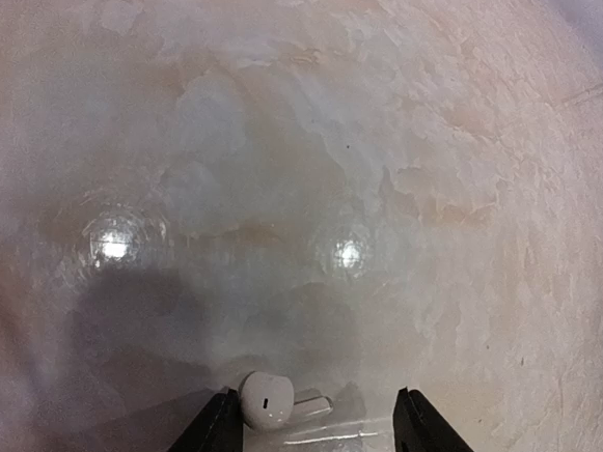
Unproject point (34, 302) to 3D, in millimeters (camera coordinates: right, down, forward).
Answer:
(-72, 20, 79)

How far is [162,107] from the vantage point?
105 mm

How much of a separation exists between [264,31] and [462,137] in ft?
0.358

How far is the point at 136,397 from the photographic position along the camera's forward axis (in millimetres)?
87

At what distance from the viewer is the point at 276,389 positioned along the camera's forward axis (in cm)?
10.0

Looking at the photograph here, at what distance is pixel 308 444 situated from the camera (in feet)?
0.348

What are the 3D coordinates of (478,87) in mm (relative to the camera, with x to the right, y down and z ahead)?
(105, -83, 190)

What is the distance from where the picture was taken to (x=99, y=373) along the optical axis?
0.084 m

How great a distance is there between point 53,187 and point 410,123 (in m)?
0.140

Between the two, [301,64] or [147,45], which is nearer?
[147,45]

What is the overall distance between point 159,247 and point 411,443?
0.086 metres

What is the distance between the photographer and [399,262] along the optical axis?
13.6 cm

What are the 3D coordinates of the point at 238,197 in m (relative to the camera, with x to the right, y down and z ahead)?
(-0.019, -0.009, 0.112)

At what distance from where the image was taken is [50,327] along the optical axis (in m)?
0.080

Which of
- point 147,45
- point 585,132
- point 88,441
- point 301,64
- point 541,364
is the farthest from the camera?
point 585,132

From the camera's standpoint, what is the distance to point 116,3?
0.103 metres

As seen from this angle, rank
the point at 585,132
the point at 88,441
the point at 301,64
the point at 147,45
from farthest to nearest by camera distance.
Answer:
1. the point at 585,132
2. the point at 301,64
3. the point at 147,45
4. the point at 88,441

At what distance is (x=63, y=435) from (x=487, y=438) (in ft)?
0.587

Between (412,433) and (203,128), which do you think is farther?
(203,128)

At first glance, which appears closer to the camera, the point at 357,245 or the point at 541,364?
the point at 357,245

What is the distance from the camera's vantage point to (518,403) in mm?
160

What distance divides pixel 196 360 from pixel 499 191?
0.554 ft

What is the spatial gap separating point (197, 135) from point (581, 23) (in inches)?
25.79
